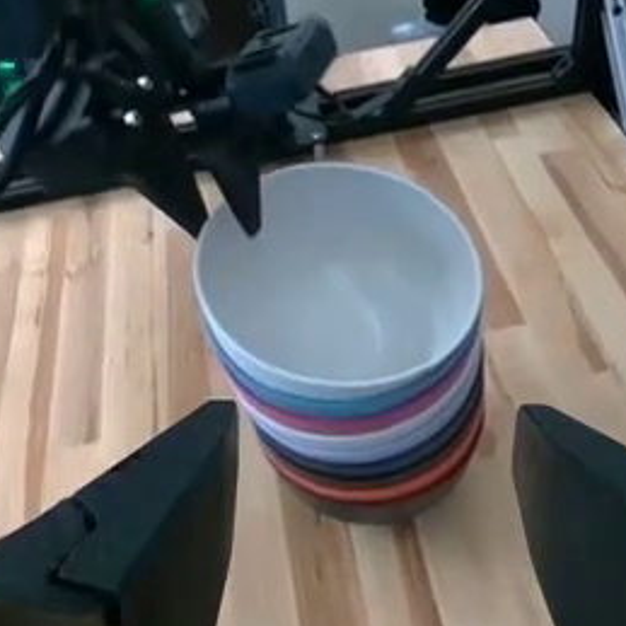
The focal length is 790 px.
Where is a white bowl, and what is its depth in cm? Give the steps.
Position in the image: (344, 296)
Edges: (194, 281), (482, 281)
Size in the image = 482 - 194 = 288 px
Actual size ≈ 15.3 cm
Depth = focal length · actual size / size in the image = 790 · 15.3 / 288 = 42.0 cm
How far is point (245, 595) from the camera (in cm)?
51.9
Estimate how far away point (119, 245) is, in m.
0.797
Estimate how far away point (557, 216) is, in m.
0.745
